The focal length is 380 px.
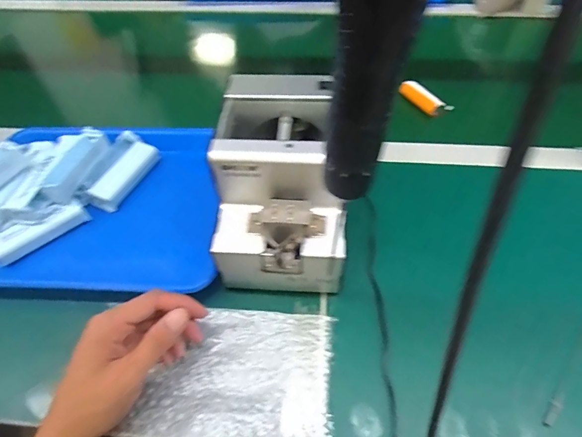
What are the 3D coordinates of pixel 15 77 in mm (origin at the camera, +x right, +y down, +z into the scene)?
(-680, -348, 931)

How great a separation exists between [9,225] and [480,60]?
93.3 cm

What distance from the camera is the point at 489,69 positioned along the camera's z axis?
0.859 metres

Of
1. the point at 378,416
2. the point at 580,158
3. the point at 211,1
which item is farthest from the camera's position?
the point at 211,1

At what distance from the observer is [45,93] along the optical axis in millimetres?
1036

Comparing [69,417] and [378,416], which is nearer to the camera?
[69,417]

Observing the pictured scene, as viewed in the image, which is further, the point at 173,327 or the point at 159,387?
the point at 159,387

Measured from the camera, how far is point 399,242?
1.811ft

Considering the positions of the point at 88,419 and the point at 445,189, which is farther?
the point at 445,189

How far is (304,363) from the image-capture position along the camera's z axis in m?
0.356

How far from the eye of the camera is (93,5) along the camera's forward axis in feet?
2.808

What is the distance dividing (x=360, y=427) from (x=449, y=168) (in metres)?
0.363

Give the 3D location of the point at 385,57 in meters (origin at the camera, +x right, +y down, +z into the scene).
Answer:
(0.044, -0.074, 0.174)

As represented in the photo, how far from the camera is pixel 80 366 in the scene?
0.296 metres

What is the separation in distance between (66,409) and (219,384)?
4.78 inches

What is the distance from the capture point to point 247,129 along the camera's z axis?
1.280 ft

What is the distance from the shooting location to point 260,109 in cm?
37.8

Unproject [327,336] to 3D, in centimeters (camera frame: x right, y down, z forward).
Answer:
(3.6, 11.6, 37.1)

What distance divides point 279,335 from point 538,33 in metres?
0.845

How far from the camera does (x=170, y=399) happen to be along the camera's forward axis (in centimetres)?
34.0

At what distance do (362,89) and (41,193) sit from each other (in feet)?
1.339

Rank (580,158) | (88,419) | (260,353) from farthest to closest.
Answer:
(580,158) → (260,353) → (88,419)

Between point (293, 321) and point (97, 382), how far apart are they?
0.180 metres
